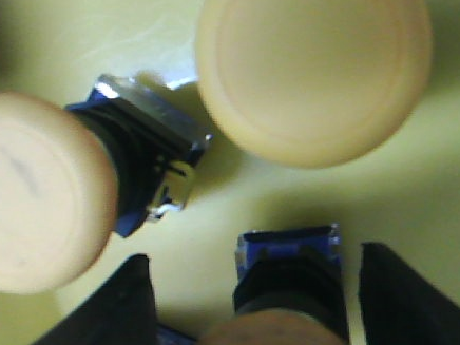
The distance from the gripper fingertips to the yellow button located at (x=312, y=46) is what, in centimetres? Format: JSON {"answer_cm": 5.9}
